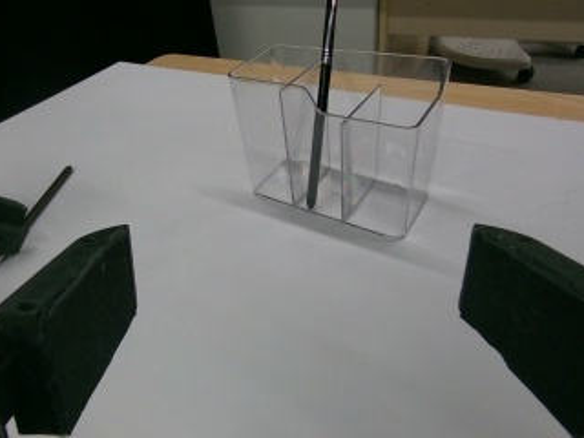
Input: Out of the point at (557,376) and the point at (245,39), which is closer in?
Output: the point at (557,376)
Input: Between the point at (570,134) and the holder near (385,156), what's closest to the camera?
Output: the holder near (385,156)
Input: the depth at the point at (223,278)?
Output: 26.1cm
